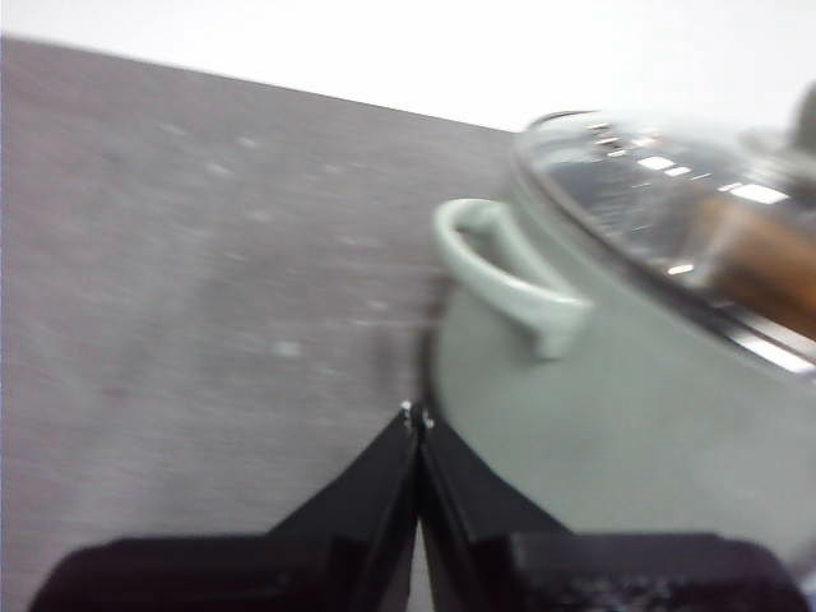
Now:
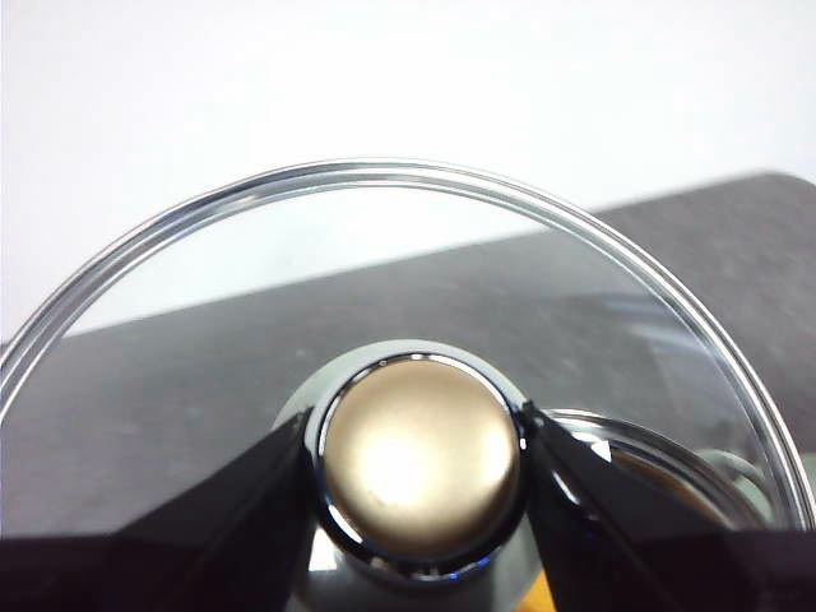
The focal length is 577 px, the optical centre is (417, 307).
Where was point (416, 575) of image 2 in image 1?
moved
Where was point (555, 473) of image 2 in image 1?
on the gripper
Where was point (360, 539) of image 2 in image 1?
moved
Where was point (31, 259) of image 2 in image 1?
out of view
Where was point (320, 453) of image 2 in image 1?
moved
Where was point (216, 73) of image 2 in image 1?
out of view
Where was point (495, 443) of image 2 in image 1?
moved
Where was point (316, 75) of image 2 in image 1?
out of view
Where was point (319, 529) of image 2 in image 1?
moved
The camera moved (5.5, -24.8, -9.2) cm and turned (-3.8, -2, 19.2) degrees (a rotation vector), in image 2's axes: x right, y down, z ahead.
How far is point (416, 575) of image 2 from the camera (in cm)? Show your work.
In image 1: it moved, so can't triangulate
Depth ≈ 9.6 cm
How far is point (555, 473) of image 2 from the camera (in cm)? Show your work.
In image 1: it moves with the camera, so can't triangulate
Depth ≈ 9.9 cm
